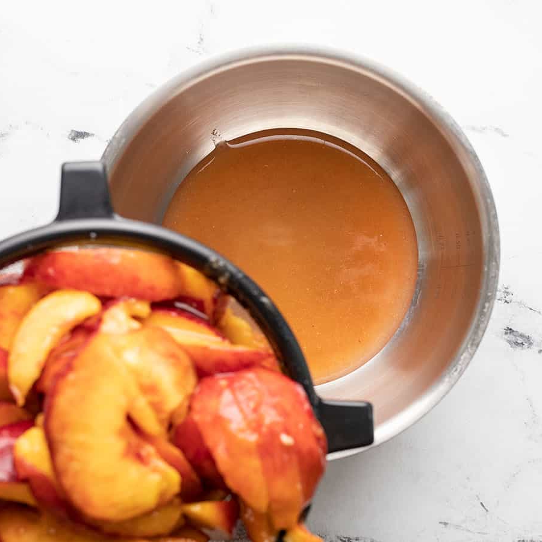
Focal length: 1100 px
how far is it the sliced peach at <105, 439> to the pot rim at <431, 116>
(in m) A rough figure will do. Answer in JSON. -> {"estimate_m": 0.24}
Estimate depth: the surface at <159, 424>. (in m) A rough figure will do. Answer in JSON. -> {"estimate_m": 0.44}
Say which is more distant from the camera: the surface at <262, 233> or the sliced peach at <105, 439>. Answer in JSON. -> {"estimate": "surface at <262, 233>"}
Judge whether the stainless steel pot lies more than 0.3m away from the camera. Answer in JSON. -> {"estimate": true}
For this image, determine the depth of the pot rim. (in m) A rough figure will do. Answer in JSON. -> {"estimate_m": 0.56}
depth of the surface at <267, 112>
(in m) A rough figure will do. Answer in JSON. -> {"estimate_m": 0.61}
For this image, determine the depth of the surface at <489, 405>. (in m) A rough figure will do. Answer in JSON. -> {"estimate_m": 0.63}
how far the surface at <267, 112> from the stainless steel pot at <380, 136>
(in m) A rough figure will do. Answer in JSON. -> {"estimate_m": 0.06}
